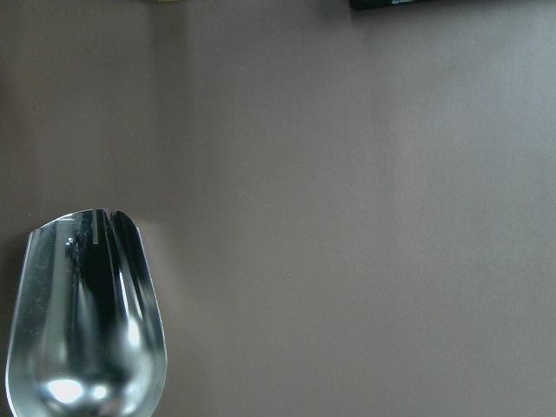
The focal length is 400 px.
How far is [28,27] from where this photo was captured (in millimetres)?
274

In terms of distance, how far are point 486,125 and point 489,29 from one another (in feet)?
0.229

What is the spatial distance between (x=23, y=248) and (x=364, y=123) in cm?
25.7

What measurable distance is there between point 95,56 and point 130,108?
0.139 ft

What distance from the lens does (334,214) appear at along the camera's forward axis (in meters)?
0.292

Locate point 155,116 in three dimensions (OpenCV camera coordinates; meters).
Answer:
(-0.086, -0.063, 0.282)

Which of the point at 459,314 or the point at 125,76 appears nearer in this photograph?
the point at 125,76

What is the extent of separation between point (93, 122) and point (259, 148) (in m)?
0.117

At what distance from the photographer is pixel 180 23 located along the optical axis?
28.0cm

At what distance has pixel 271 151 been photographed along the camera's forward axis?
0.944 ft

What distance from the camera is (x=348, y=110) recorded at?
0.289 metres

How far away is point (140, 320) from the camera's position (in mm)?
273

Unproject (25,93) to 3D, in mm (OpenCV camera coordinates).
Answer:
(-175, -79, 276)

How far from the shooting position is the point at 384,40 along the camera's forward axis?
288mm

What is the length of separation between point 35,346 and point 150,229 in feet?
0.335

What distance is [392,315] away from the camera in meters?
0.299

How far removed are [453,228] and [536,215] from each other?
6.4 cm

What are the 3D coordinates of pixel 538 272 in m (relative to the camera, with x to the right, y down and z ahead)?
(0.196, 0.049, 0.303)

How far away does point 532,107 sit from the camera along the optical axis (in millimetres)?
296

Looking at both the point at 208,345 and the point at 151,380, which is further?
the point at 208,345
